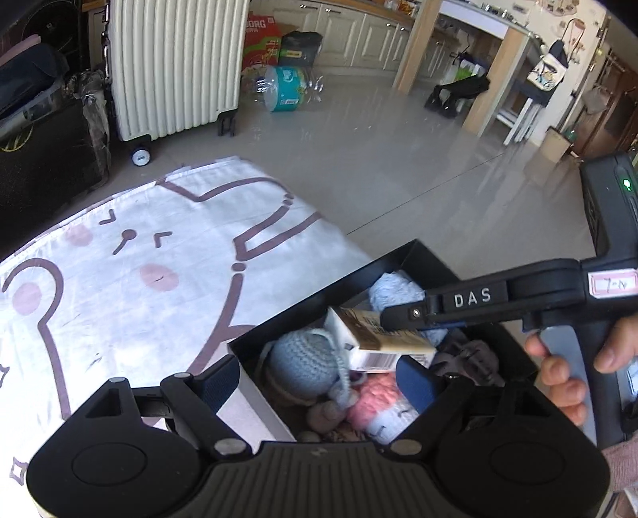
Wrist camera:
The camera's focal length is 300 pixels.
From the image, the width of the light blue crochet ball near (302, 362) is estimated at 1.8 inches.
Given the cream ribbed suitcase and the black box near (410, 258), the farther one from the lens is the cream ribbed suitcase.
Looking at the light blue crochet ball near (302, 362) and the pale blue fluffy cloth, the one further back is the pale blue fluffy cloth.
